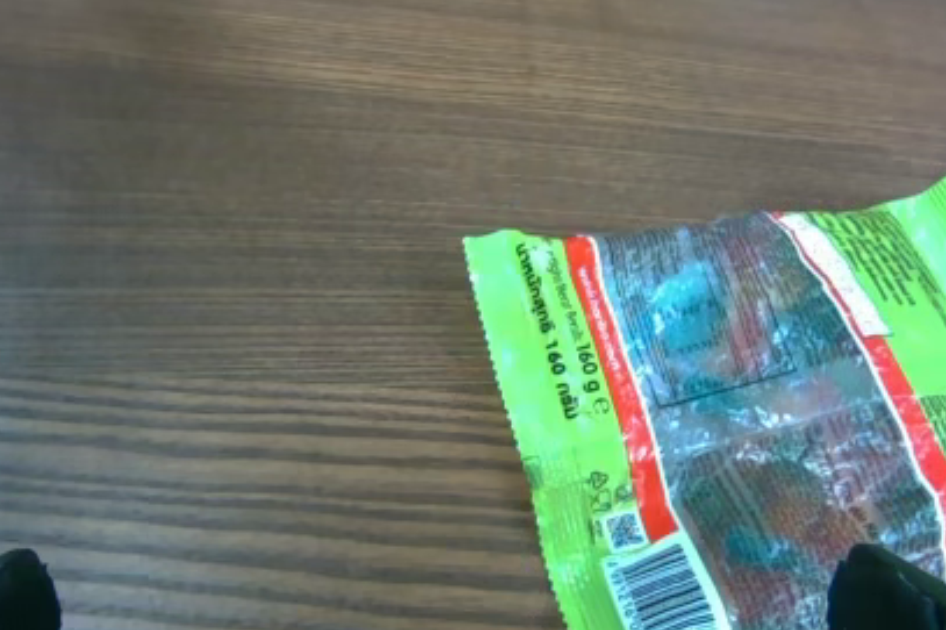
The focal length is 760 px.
The approach depth from the fingertips to the green packet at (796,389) is about eleven centimetres.
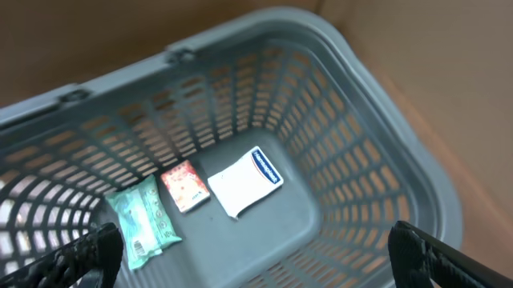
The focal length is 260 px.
The approach depth from the fingertips to the basket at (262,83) is about thirty centimetres.
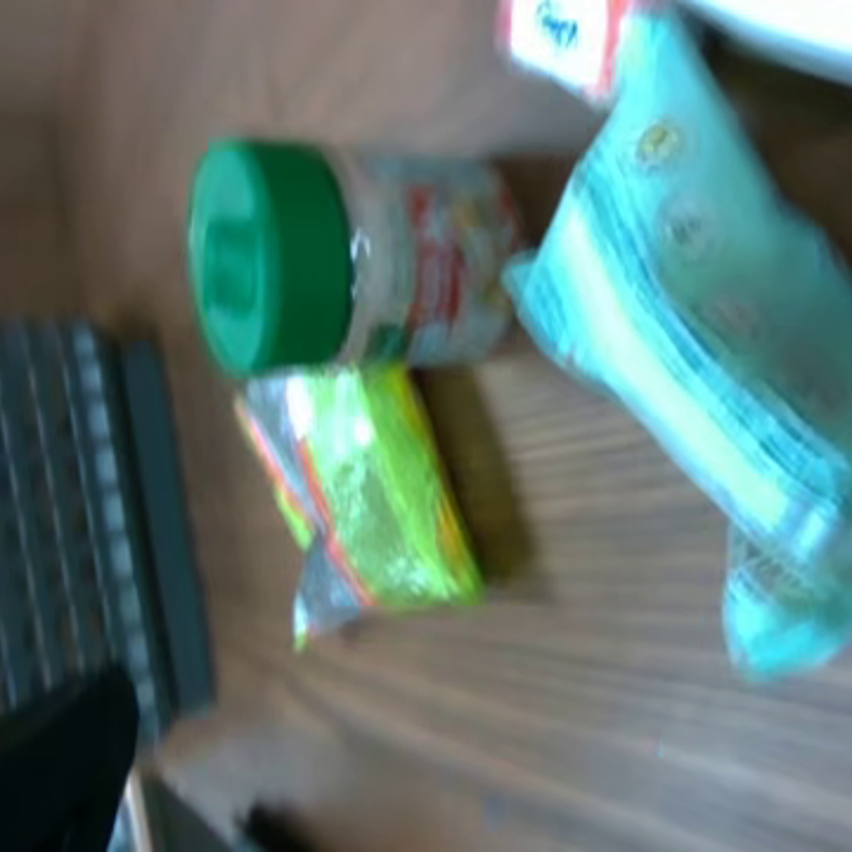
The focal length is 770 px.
The approach depth from the fingertips to the teal packet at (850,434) is about four centimetres.
